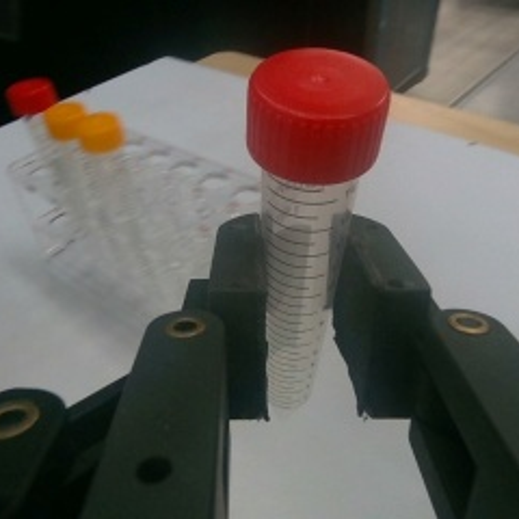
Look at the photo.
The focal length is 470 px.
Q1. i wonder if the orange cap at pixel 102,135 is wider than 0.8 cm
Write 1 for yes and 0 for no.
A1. 1

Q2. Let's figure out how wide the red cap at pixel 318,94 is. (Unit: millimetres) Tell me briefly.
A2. The red cap at pixel 318,94 has a width of 19 mm.

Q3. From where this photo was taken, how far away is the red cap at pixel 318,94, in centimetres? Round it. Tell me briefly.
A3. The red cap at pixel 318,94 appears at a camera distance of 6 cm.

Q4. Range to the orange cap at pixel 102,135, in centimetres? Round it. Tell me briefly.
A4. The camera is separated from the orange cap at pixel 102,135 by 21 cm.

